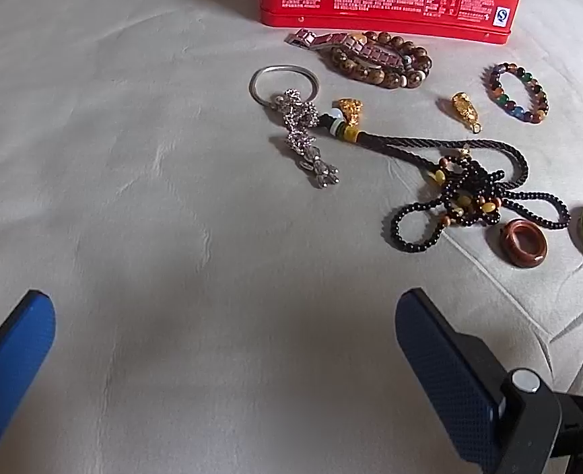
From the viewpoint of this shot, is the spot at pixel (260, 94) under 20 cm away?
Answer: no
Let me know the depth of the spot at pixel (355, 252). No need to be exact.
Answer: Depth: 20 cm.
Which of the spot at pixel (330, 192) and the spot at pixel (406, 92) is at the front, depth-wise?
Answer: I'd say the spot at pixel (330, 192).
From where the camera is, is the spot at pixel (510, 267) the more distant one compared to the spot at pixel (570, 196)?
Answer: no
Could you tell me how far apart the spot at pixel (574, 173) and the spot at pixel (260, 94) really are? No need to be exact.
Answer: About 23 cm, straight-line.
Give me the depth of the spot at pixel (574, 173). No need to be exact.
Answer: It's about 24 cm away.
